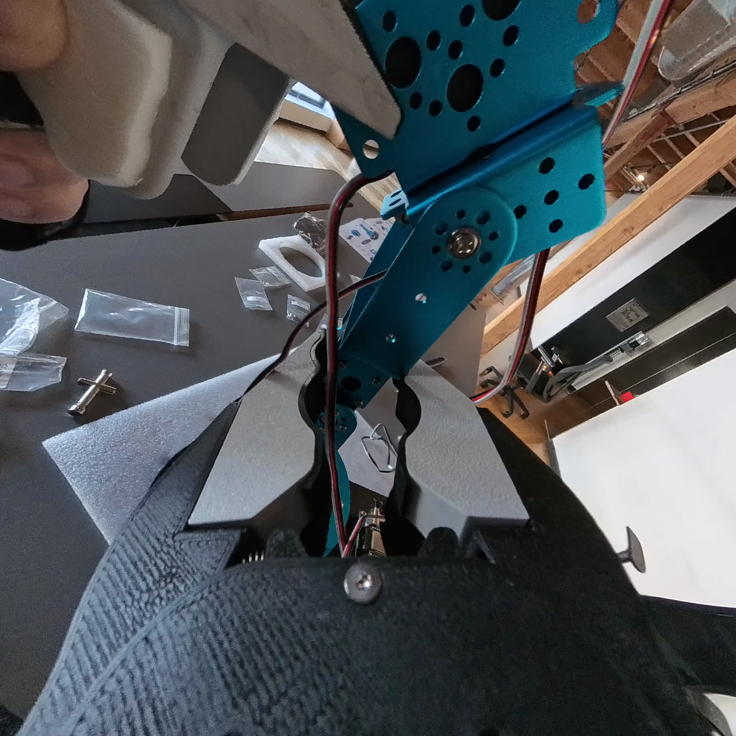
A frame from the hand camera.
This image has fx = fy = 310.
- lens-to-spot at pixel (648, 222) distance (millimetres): 2257
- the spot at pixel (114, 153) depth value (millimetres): 73
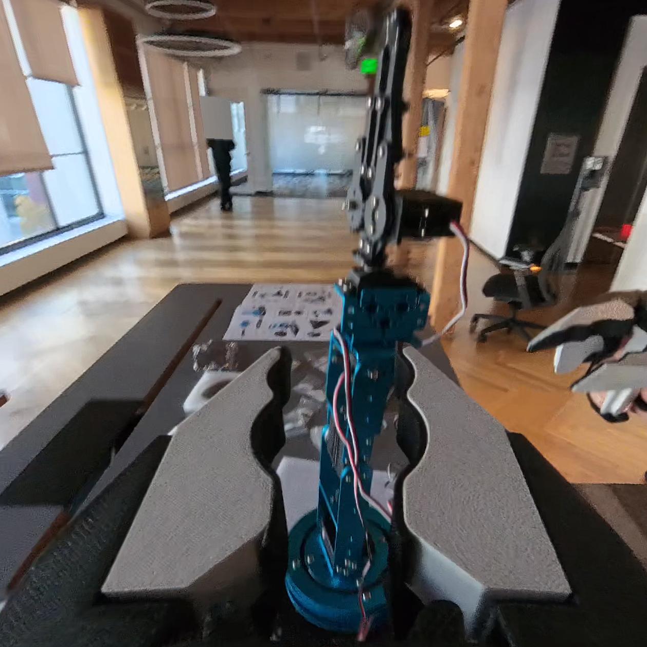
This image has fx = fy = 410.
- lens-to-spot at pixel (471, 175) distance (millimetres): 3002
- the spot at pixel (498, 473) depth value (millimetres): 78
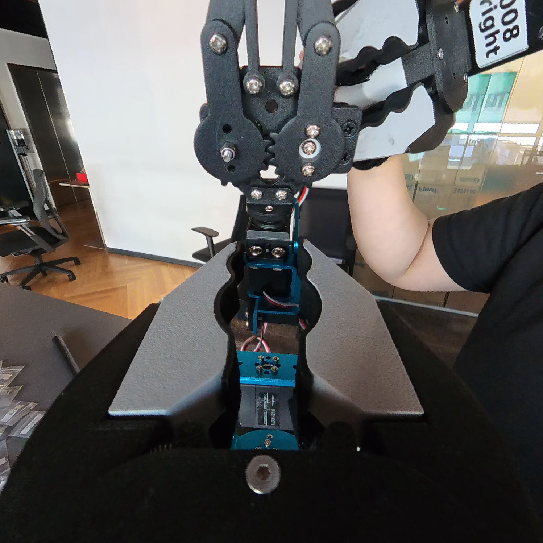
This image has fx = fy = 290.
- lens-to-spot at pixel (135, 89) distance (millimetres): 2542
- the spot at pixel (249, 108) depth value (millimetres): 101
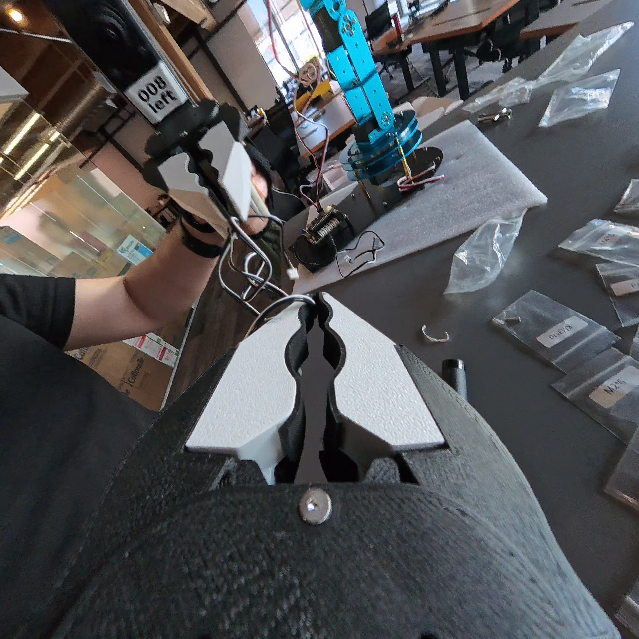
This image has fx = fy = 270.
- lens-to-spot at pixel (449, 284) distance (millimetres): 264
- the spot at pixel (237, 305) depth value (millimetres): 2870
